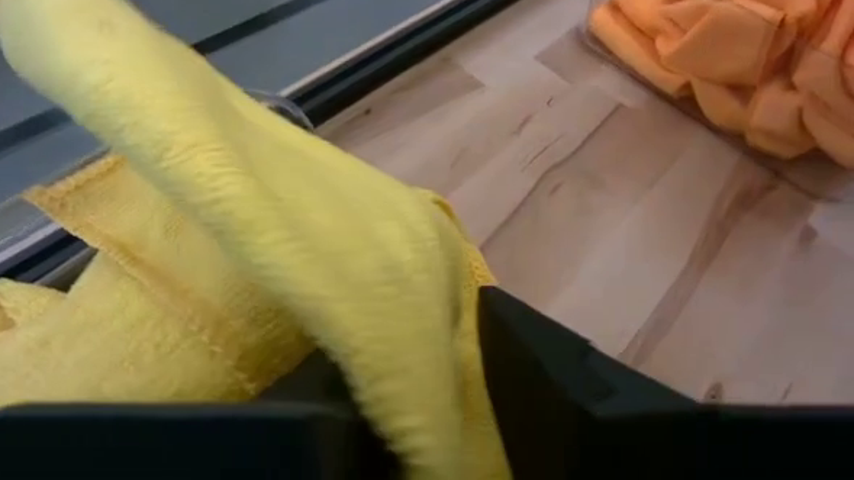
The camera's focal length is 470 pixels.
| nearest to gripper (the central orange cloth near x=708, y=21 | the yellow towel near x=260, y=240) | yellow towel |
